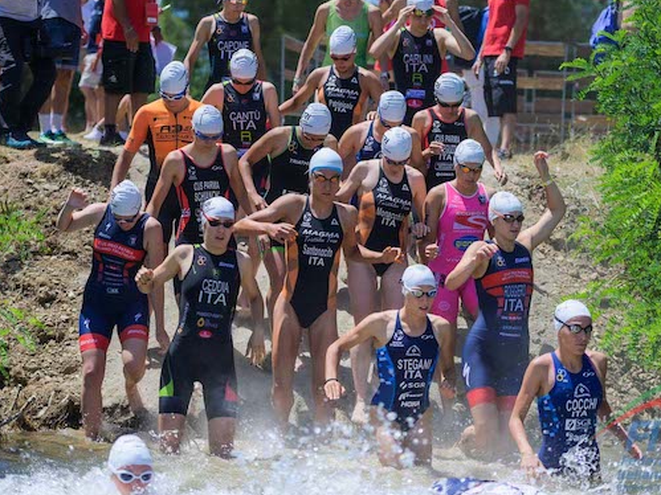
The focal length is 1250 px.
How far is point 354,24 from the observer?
12.9 m

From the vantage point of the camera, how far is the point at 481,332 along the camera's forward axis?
996 centimetres

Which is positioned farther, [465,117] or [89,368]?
[465,117]

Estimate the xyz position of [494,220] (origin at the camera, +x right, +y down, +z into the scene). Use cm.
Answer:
(132, -22, 1003)

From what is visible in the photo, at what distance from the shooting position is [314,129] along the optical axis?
1087 cm

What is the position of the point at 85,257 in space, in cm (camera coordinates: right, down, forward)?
(-246, 10, 1257)

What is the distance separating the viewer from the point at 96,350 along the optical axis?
31.4ft

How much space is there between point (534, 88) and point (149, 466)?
550 inches

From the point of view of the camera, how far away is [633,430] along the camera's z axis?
11.0 metres

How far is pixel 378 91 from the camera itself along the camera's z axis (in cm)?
1195

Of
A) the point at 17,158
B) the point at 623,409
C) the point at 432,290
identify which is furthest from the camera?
the point at 17,158

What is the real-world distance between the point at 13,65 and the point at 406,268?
523 cm

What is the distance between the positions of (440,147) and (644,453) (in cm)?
318

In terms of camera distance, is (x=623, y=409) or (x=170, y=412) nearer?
(x=170, y=412)

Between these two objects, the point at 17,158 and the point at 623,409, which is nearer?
the point at 623,409

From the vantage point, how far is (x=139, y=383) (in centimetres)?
1076

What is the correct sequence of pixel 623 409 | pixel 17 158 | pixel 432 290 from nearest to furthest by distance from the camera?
1. pixel 432 290
2. pixel 623 409
3. pixel 17 158

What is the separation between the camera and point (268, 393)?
35.3 feet

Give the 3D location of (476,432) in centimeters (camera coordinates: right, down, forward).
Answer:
(114, 145, 982)

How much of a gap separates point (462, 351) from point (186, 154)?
286 centimetres

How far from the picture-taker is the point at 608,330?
11.1 m

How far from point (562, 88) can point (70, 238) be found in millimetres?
9615

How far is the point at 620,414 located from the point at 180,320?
13.8 feet
